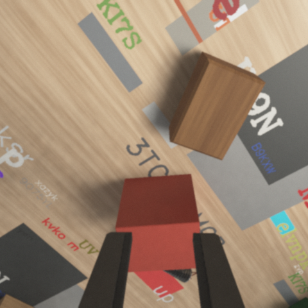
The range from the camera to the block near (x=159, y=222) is 15.3cm.
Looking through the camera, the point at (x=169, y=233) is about 15.4cm away.
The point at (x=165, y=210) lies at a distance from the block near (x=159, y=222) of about 1.0cm.
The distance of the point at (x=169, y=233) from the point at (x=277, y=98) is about 9.7cm.
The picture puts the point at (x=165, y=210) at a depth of 16.1cm.
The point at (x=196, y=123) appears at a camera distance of 15.1cm.
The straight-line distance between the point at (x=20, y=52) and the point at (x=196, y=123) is 10.0cm.
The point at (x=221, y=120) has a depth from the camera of 15.0cm.
